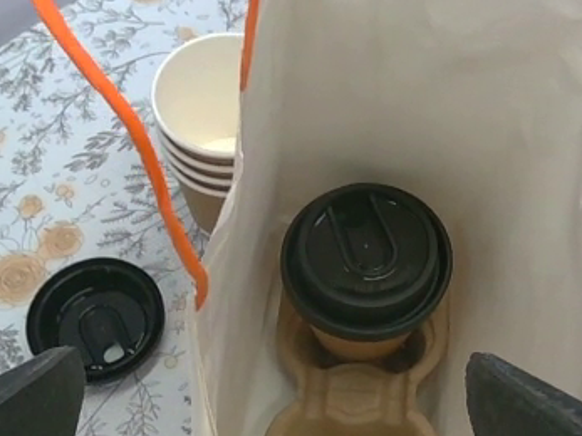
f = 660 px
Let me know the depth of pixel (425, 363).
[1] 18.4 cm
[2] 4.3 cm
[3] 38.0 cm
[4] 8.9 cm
3
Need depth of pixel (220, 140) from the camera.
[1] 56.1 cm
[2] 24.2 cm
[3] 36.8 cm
3
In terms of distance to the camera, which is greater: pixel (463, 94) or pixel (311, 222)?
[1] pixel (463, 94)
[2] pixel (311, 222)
2
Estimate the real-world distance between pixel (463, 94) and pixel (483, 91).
0.9 cm
